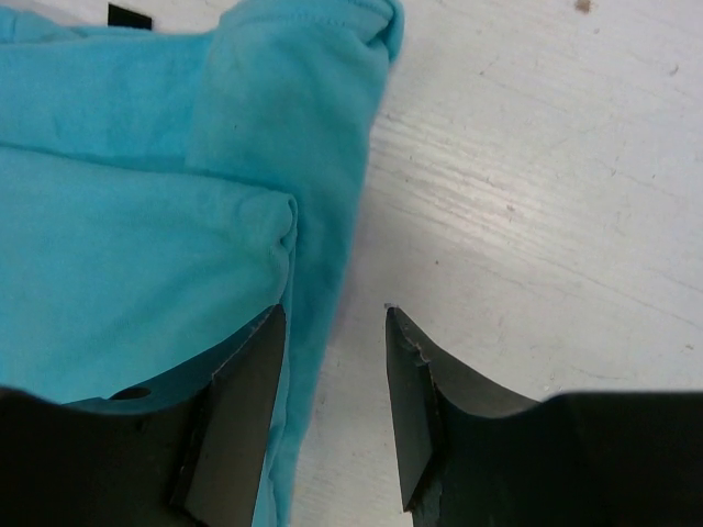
The surface at x=205, y=354 is how far from the surface at x=325, y=278? Round it.

8 cm

The surface at x=312, y=315 is how far from the surface at x=65, y=397? Round it.

11 cm

The surface at x=364, y=343 is how far from the surface at x=431, y=399? Round it.

12 cm

The surface at x=205, y=354 vs the surface at x=312, y=315, which is nearer the lens?

The surface at x=205, y=354

The surface at x=65, y=397: less than 9 cm from camera? (yes/no)

No

Depth of the surface at x=337, y=488 minus depth of the surface at x=431, y=399? Round it.

13 cm

Depth estimate for the surface at x=325, y=278, please. Round it.

18 cm

Depth reading at the surface at x=364, y=343? Round it.

19 cm

